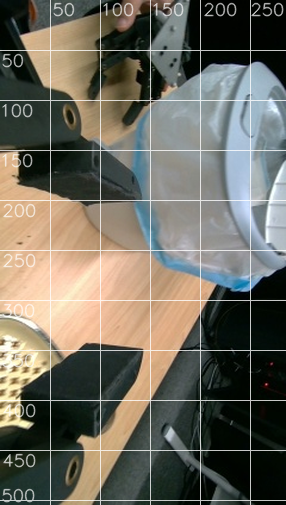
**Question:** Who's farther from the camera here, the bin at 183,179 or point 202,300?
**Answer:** Point 202,300.

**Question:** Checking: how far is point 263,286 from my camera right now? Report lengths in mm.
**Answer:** 1726 millimeters.

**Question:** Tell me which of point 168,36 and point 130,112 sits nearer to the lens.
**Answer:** Point 168,36.

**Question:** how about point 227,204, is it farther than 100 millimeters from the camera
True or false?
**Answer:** True.

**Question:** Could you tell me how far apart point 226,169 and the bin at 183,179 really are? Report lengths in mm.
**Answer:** 43 millimeters.

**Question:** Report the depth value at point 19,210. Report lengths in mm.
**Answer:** 331 millimeters.

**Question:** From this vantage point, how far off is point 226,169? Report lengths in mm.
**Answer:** 211 millimeters.

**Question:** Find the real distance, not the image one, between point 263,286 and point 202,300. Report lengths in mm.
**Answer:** 1272 millimeters.

